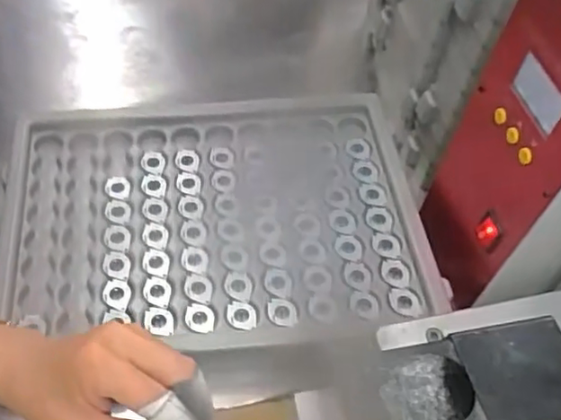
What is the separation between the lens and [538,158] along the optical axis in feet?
1.43

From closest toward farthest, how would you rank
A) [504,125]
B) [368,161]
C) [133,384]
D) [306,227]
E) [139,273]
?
[133,384]
[504,125]
[139,273]
[306,227]
[368,161]

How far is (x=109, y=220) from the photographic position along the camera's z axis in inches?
22.00

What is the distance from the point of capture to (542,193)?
0.43m

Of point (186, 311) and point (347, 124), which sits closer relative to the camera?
point (186, 311)

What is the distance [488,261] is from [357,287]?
0.11m

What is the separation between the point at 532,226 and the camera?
0.45m

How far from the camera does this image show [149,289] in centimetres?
51.8

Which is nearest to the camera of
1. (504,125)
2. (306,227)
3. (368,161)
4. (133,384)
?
(133,384)

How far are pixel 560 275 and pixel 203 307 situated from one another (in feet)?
0.94

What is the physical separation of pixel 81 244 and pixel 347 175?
276 millimetres

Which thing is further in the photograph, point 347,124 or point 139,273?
point 347,124

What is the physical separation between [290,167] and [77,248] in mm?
234

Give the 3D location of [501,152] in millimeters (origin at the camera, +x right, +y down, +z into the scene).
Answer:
(167, -44, 478)

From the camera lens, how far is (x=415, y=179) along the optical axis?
69.7cm

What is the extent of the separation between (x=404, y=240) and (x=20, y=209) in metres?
0.37

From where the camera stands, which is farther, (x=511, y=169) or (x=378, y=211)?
(x=378, y=211)

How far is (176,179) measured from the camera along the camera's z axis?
594 mm

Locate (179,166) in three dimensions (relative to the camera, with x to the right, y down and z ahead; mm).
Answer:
(-103, -44, 601)

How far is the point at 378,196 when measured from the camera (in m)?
0.61

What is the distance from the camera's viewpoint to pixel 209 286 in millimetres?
527

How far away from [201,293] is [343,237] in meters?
0.15

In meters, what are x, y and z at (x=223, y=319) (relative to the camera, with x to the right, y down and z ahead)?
(-0.049, 0.095, 0.509)
